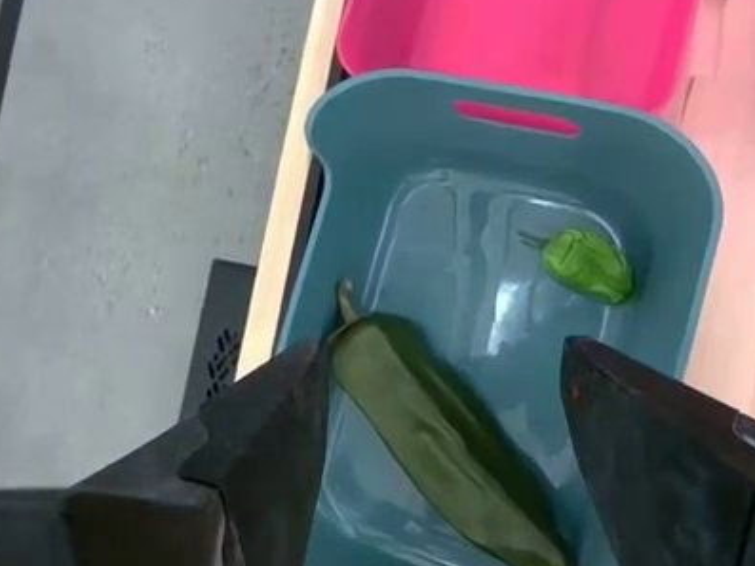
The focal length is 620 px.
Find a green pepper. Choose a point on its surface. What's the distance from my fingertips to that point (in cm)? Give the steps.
Where the fingertips would meet: at (445, 368), depth ≈ 11.0 cm
Green pepper: at (461, 460), depth ≈ 24.1 cm
Ahead = object depth − fingertip depth = 24.1 − 11.0 = 13.1 cm
Right of the fingertips ≈ 1.8 cm
Down from the fingertips ≈ 5.9 cm
Total distance = √(ahead² + right² + down²) = √(13.1² + 1.8² + 5.9²) = 14.5 cm
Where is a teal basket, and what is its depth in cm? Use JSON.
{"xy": [468, 166], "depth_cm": 27.6}
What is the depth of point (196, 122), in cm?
129.6
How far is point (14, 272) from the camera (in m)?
1.397
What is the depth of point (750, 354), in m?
0.246
